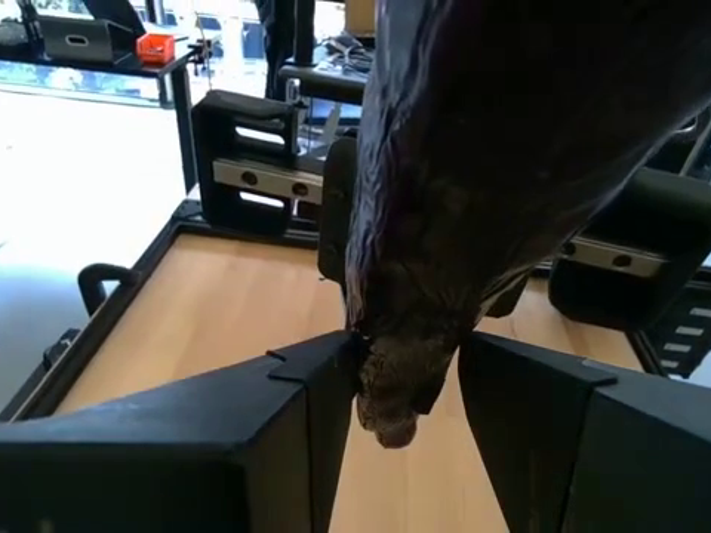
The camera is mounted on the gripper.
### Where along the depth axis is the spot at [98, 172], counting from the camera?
It's 2764 mm away.

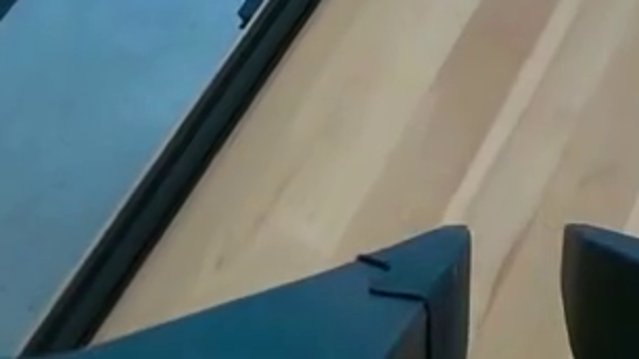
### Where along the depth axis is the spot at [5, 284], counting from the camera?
It's 1417 mm away.

